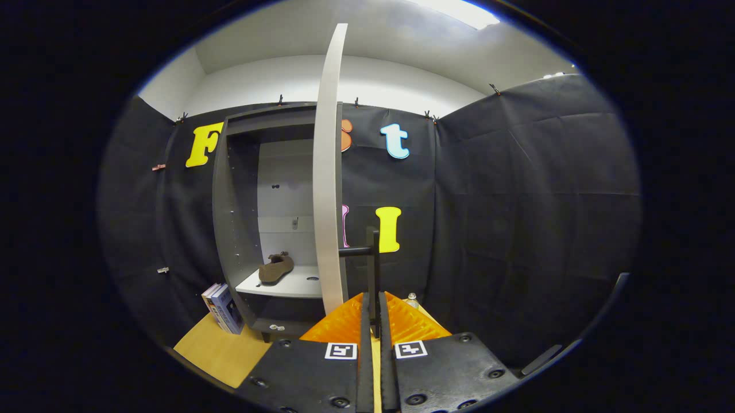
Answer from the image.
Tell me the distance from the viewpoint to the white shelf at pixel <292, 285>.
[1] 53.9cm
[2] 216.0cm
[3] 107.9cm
1
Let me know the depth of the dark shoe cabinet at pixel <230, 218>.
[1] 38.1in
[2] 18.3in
2
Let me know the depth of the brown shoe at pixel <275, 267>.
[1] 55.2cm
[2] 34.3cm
1
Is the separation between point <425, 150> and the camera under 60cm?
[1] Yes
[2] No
2
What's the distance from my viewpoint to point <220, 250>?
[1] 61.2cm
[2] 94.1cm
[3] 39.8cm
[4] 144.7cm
3
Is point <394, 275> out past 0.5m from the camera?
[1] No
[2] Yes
2
